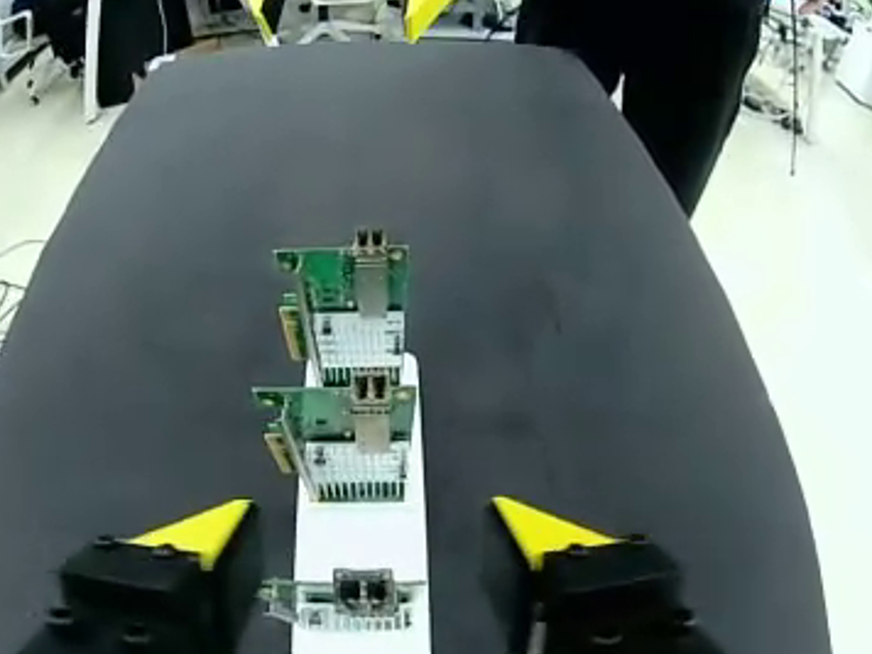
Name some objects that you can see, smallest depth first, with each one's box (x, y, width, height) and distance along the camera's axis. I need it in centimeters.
green circuit board: [255, 372, 161, 130], 23.3 cm
green circuit board: [274, 230, 135, 84], 25.5 cm

